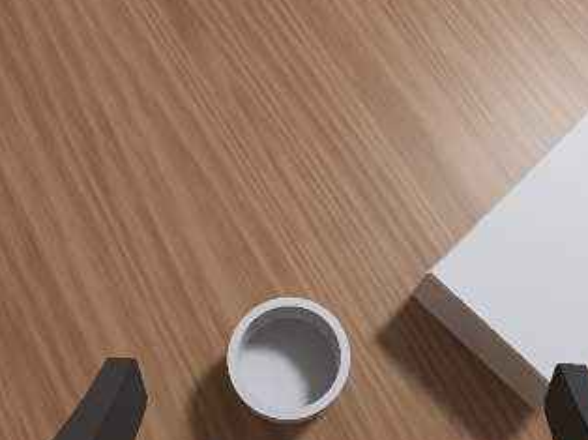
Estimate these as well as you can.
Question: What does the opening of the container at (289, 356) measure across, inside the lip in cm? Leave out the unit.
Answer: 3

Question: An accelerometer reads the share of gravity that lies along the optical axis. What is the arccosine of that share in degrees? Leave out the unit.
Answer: 24

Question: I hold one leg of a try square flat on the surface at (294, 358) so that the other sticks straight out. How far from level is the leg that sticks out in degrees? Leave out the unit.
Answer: 90

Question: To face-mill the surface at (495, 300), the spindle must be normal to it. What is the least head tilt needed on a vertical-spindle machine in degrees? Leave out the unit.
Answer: 0

